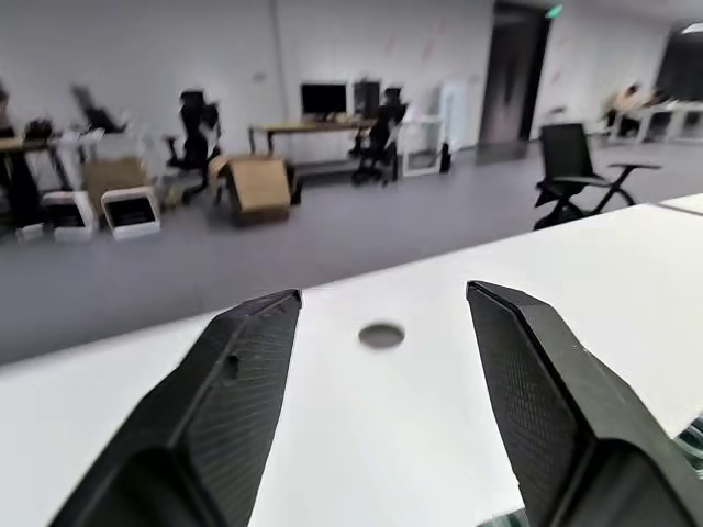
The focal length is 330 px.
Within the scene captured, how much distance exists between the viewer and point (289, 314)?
0.096m

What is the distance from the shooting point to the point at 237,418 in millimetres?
64

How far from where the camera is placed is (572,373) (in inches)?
2.26

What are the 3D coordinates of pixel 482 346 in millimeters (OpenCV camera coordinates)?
(33, 18, 92)

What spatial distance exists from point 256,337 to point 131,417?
26mm

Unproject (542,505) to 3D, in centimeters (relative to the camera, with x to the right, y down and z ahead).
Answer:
(3.3, 4.1, 6.2)

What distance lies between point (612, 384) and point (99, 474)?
0.262ft

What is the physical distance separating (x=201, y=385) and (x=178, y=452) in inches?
0.42

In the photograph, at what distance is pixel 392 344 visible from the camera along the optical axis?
0.393 metres

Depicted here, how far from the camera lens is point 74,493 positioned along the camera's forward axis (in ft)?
0.148

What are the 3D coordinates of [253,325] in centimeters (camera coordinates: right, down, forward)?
(-2.4, 1.0, 7.3)

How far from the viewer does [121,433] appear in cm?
5.1

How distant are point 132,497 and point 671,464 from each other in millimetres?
75

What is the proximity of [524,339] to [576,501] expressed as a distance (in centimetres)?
2.8

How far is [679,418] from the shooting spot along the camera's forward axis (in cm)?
29.6

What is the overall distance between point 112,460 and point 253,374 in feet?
0.090

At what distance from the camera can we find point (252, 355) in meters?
0.071

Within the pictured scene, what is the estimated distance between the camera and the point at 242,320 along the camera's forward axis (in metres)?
0.073
